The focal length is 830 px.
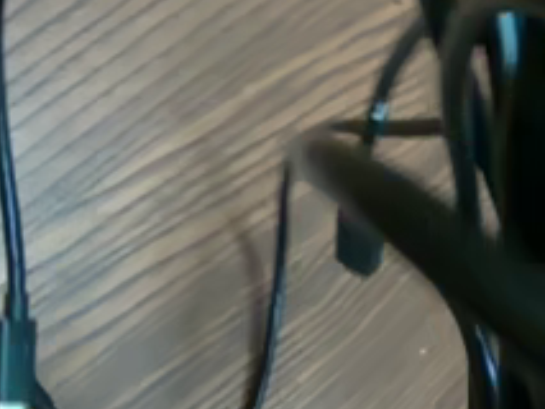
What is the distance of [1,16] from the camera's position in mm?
316

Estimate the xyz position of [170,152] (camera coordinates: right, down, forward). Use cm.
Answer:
(-4.1, -2.1, 33.6)

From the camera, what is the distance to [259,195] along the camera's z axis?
0.351 m

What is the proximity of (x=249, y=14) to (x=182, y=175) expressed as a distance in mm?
82

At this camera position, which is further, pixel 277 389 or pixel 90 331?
pixel 277 389

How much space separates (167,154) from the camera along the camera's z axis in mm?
336

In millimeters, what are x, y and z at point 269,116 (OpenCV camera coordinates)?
(-1, -38, 361)

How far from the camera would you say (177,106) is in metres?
0.342

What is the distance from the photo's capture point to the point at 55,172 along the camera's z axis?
0.314 metres

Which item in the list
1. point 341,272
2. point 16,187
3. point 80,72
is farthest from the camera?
point 341,272

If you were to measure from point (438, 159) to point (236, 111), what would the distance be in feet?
0.348

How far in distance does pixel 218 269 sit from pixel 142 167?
5.1cm

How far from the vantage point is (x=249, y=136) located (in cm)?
35.4

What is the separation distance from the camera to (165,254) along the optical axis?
0.327 meters

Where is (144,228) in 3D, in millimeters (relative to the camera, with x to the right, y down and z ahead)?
(-50, 10, 325)

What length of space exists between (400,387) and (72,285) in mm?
151

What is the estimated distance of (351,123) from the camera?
37.9 centimetres

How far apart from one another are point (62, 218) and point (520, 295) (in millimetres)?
272

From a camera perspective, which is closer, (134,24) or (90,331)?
(90,331)

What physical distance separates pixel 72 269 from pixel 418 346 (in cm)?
15.9

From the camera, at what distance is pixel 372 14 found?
0.397 meters

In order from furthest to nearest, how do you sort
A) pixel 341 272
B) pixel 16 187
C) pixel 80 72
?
pixel 341 272
pixel 80 72
pixel 16 187
